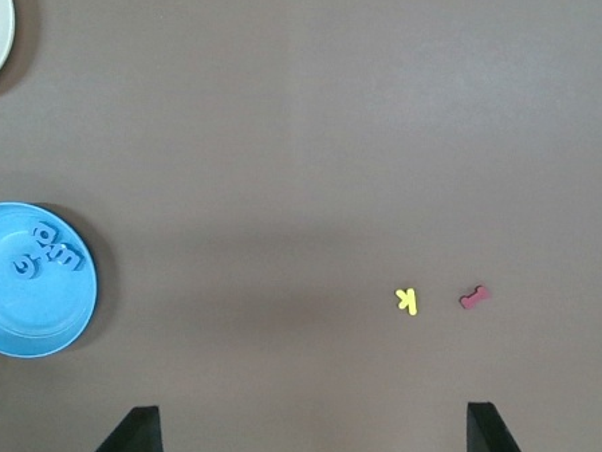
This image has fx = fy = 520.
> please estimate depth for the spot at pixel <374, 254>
63.0 cm.
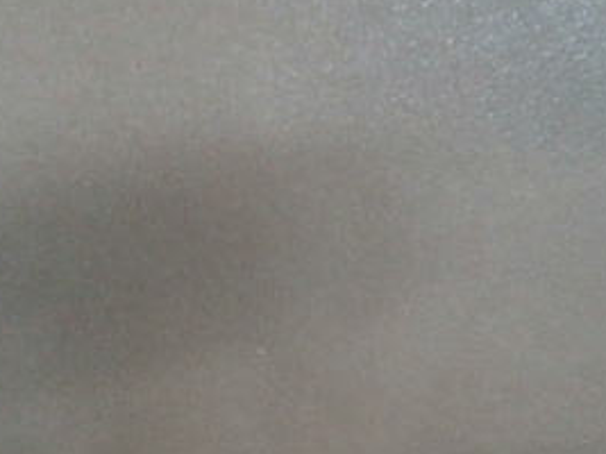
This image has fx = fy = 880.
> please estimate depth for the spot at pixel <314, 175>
14.4 cm.
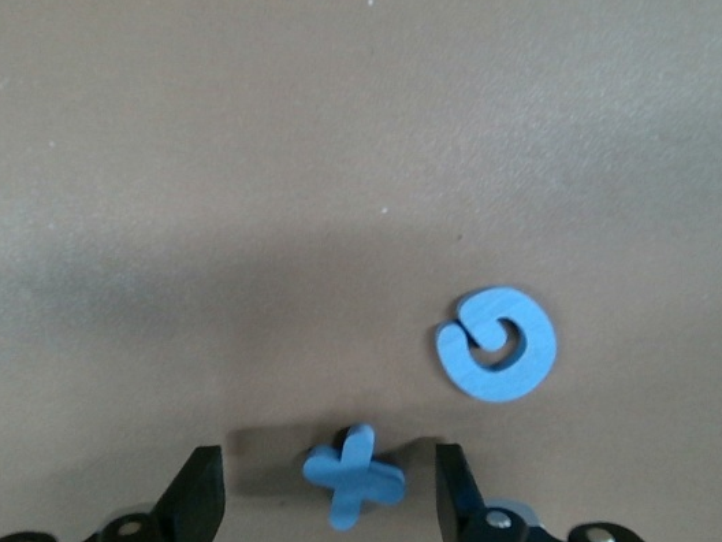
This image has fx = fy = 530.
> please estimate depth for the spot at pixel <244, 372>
15.8 cm.
